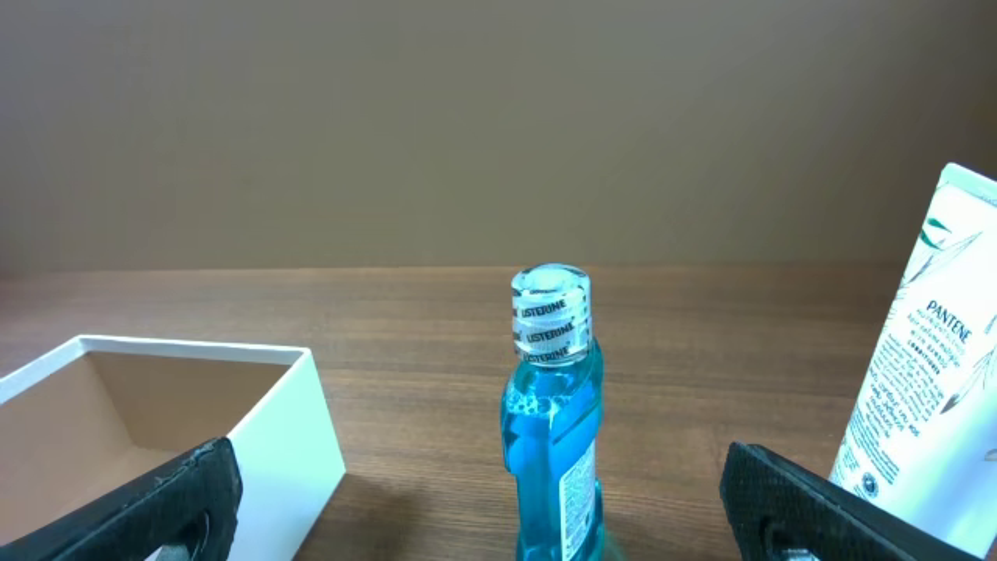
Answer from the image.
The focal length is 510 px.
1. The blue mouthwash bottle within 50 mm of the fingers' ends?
No
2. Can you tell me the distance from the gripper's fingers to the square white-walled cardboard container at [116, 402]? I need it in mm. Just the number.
387
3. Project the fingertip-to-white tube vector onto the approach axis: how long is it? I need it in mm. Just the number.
52
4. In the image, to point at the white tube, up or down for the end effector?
down
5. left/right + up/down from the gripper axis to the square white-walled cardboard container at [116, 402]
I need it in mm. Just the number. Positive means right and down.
-275, +161
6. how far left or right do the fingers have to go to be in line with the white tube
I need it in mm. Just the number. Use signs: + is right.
+136
